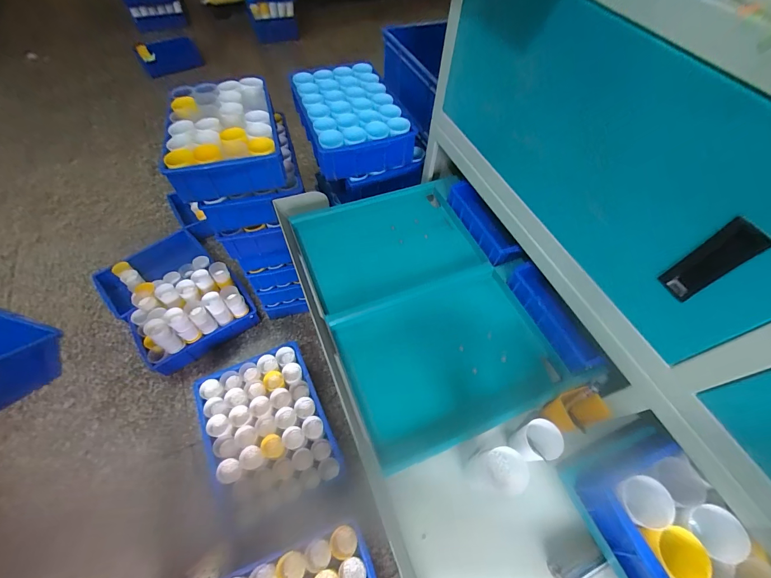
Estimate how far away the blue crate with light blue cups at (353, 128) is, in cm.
99.4
